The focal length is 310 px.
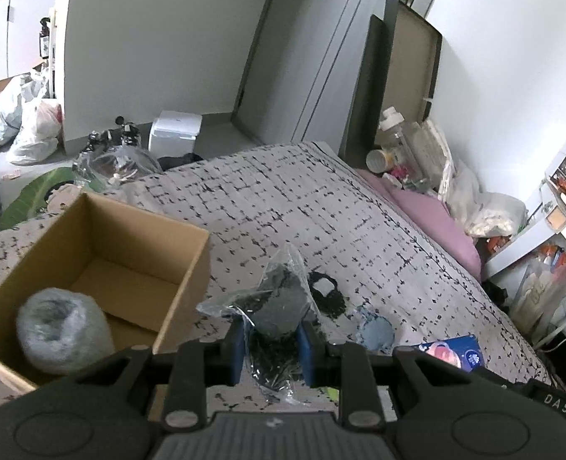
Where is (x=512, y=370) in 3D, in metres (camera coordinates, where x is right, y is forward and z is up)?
(0.381, 0.370, -0.220)

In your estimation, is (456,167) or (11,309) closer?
(11,309)

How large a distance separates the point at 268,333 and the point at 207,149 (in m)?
1.35

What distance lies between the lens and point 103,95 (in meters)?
1.04

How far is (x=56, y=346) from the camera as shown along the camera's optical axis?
17.8 centimetres

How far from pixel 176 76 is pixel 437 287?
130.4cm

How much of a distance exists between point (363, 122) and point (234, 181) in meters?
0.40

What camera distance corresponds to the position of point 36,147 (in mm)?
932

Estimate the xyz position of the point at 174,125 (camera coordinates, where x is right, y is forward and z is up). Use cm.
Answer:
(-44.5, 118.9, 44.1)

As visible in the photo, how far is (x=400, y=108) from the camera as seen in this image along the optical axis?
783 mm

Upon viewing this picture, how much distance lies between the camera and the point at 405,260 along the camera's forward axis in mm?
473

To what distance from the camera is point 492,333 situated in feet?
1.33

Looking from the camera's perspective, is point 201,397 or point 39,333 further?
point 39,333

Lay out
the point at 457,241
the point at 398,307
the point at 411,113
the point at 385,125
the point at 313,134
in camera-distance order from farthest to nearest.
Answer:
1. the point at 313,134
2. the point at 411,113
3. the point at 385,125
4. the point at 457,241
5. the point at 398,307

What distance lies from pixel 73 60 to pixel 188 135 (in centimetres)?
58.1

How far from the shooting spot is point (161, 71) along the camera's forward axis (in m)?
1.15

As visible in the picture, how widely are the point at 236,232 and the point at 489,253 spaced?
2.092ft

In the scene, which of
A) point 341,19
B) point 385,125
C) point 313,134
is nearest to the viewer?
point 385,125

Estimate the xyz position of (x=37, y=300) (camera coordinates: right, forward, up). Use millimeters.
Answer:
(-202, 193, -53)

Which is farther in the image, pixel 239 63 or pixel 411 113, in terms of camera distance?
pixel 239 63

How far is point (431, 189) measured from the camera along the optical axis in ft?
2.27

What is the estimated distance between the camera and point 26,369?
187 millimetres

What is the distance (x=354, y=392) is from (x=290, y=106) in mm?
1390
